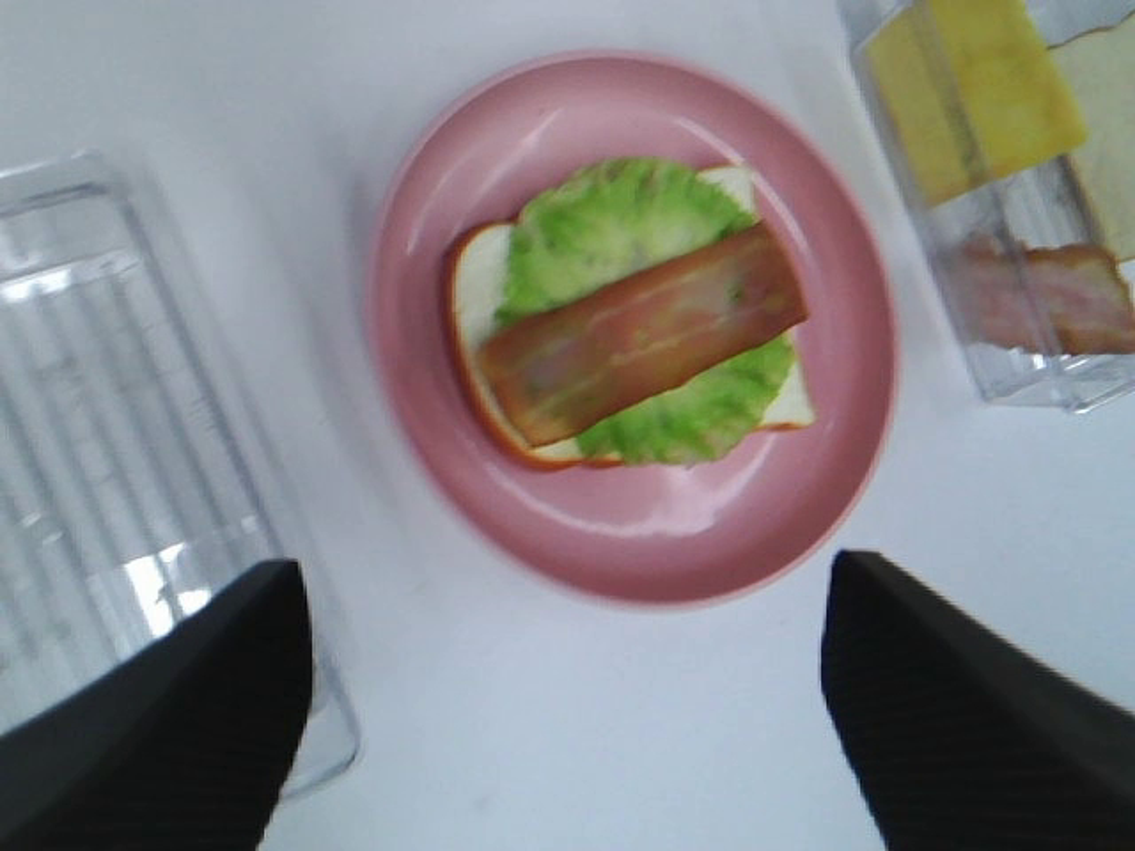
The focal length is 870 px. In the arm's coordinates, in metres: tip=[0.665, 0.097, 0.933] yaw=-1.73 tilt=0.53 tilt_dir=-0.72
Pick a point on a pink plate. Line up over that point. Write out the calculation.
Pink plate: pixel (648, 532)
Spot straight below the gripper: (382, 514)
Error right in the image ~ 0.099 m
Error up in the image ~ -0.007 m
Image right, in the arm's axes = (cos(yaw), sin(yaw)) = (cos(-1.73), sin(-1.73)) = (-0.159, -0.987)
Image up, in the arm's axes = (-sin(yaw), cos(yaw)) = (0.987, -0.159)
Move = error right * image right + error up * image up = 0.099 * (-0.159, -0.987) + (-0.007) * (0.987, -0.159) = (-0.023, -0.097) m
Target = tip + move = (0.665, 0.097) + (-0.023, -0.097) = (0.642, 0.000) m
Distance to move = sqrt((-0.023)**2 + (-0.097)**2) = 0.100 m
Already lined up (within 0.02 m)? 0.100 >= 0.02, so no
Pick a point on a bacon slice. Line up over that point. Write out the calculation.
Bacon slice: pixel (573, 364)
Spot straight below the gripper: (382, 514)
Error right in the image ~ 0.058 m
Error up in the image ~ 0.053 m
Image right, in the arm's axes = (cos(yaw), sin(yaw)) = (cos(-1.73), sin(-1.73)) = (-0.159, -0.987)
Image up, in the arm's axes = (-sin(yaw), cos(yaw)) = (0.987, -0.159)
Move = error right * image right + error up * image up = 0.058 * (-0.159, -0.987) + 0.053 * (0.987, -0.159) = (0.043, -0.066) m
Target = tip + move = (0.665, 0.097) + (0.043, -0.066) = (0.708, 0.031) m
Distance to move = sqrt(0.043**2 + (-0.066)**2) = 0.079 m
Already lined up (within 0.02 m)? 0.079 >= 0.02, so no
